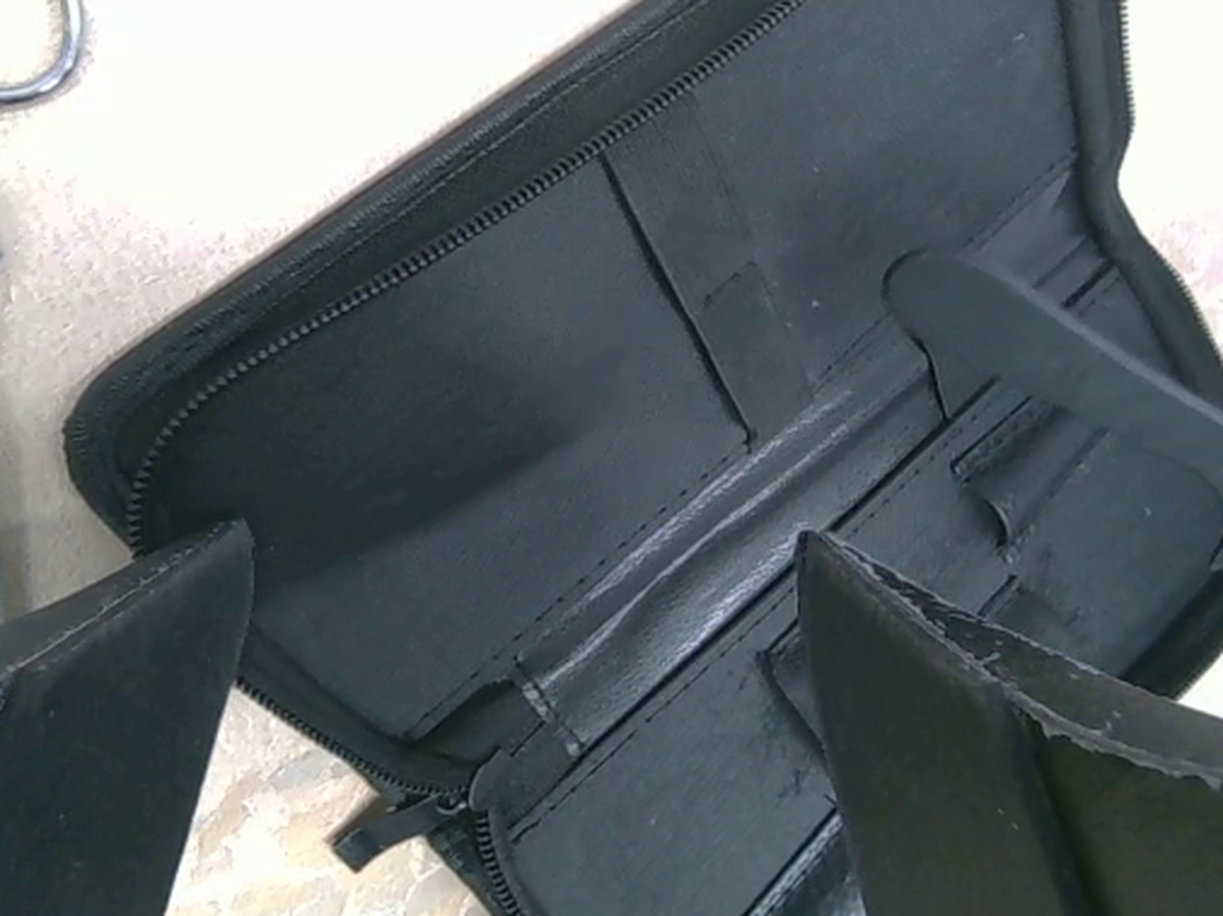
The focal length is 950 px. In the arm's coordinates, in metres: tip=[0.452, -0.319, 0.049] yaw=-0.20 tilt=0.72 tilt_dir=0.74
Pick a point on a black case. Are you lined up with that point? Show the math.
Black case: at (525, 419)
Spot straight below the gripper: (466, 497)
Error right in the picture ≈ 0.012 m
Error up in the picture ≈ 0.013 m
Picture right, in the arm's axes = (cos(yaw), sin(yaw)) = (cos(-0.20), sin(-0.20)) = (0.980, -0.199)
Picture up, in the arm's axes = (-sin(yaw), cos(yaw)) = (0.199, 0.980)
Move = error right × picture right + error up × picture up = 0.012 × (0.980, -0.199) + 0.013 × (0.199, 0.980) = (0.014, 0.010) m
Goal = tip + move = (0.452, -0.319) + (0.014, 0.010) = (0.466, -0.309) m
Distance to move = √(0.014² + 0.010²) = 0.017 m
Lined up (within 0.02 m)? 0.017 < 0.02, so yes
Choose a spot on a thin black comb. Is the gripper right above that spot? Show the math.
Thin black comb: at (960, 308)
Spot straight below the gripper: (466, 497)
Error right in the picture ≈ 0.118 m
Error up in the picture ≈ 0.025 m
Picture right, in the arm's axes = (cos(yaw), sin(yaw)) = (cos(-0.20), sin(-0.20)) = (0.980, -0.199)
Picture up, in the arm's axes = (-sin(yaw), cos(yaw)) = (0.199, 0.980)
Move = error right × picture right + error up × picture up = 0.118 × (0.980, -0.199) + 0.025 × (0.199, 0.980) = (0.121, 0.001) m
Goal = tip + move = (0.452, -0.319) + (0.121, 0.001) = (0.573, -0.318) m
Distance to move = √(0.121² + 0.001²) = 0.121 m
Lined up (within 0.02 m)? 0.121 ≥ 0.02, so no
